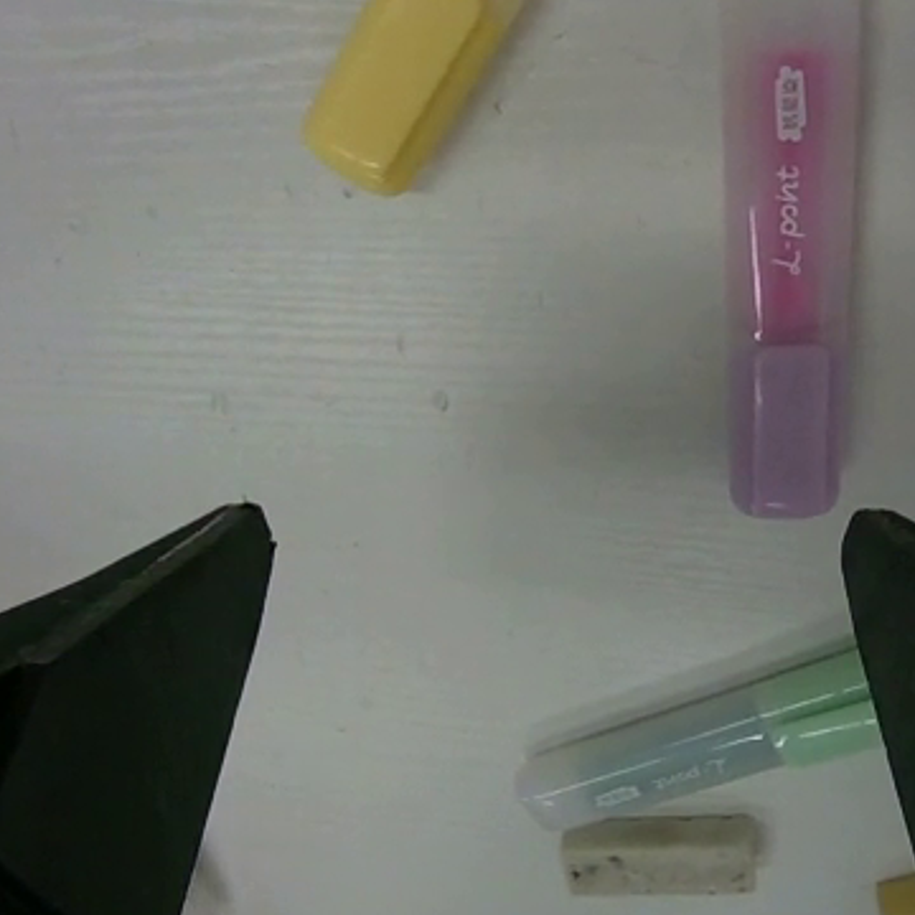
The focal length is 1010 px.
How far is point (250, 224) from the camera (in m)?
0.209
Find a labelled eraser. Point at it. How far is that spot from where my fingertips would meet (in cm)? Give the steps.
Where the fingertips would meet: at (550, 530), depth: about 14.9 cm
Labelled eraser: at (618, 857), depth: about 27.9 cm
Forward = object depth - fingertip depth = 27.9 - 14.9 = 13.0 cm
Right of the fingertips: about 1.9 cm
Down from the fingertips: about 11.0 cm
Distance = sqrt(forward^2 + right^2 + down^2) = sqrt(13.0^2 + 1.9^2 + 11.0^2) = 17.1 cm
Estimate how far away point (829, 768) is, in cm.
26.8
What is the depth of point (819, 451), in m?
0.203
